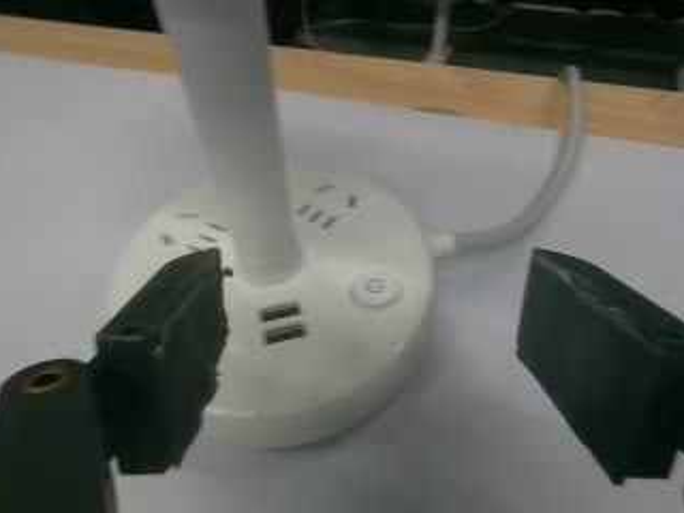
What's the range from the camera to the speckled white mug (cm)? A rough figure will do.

not in frame

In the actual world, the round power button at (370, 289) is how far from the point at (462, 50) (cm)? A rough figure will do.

181 cm

